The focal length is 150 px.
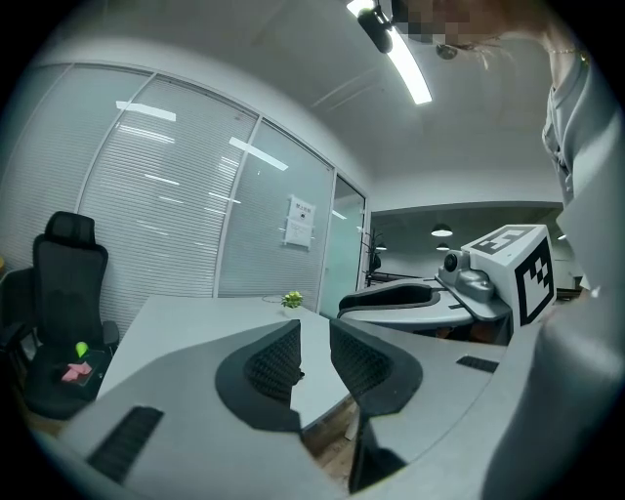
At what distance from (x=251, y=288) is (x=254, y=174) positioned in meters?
0.938

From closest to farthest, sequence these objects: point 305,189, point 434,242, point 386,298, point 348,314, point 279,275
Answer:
point 348,314, point 386,298, point 279,275, point 305,189, point 434,242

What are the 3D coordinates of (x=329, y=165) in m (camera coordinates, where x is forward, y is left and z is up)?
(1.706, -0.202, 1.059)

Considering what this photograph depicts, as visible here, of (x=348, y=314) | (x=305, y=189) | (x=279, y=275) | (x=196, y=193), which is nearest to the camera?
(x=348, y=314)

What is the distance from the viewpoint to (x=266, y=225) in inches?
46.90

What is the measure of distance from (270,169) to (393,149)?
2479mm

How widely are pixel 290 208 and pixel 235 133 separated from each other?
0.812 metres

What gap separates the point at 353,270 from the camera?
87.39 inches

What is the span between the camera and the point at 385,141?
7.593ft

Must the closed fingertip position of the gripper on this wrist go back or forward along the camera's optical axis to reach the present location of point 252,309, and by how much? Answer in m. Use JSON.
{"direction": "forward", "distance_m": 0.737}

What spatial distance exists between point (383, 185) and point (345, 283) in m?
1.845

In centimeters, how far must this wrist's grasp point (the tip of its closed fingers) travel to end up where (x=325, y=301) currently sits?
181.5

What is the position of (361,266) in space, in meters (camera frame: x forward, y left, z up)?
(2.308, -0.781, -0.272)

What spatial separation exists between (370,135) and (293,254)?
2669 millimetres

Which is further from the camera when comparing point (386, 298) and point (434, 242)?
point (434, 242)

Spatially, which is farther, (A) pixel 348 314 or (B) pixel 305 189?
(B) pixel 305 189

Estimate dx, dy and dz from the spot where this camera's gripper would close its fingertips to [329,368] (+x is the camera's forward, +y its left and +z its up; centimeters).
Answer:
(30.5, -4.6, -34.9)

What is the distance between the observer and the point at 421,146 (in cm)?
189.2

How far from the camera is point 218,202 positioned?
0.919 m

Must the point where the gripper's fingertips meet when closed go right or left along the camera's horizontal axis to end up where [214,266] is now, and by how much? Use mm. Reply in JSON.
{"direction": "left", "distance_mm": 706}

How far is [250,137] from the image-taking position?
1.021m

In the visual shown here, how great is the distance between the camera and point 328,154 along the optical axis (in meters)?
1.693

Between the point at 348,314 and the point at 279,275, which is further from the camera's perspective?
the point at 279,275

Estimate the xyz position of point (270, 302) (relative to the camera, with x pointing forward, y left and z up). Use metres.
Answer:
(1.044, 0.325, -0.397)

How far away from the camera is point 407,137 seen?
2009 millimetres

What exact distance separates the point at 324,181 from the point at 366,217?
1.094 meters

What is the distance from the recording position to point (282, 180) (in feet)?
4.192
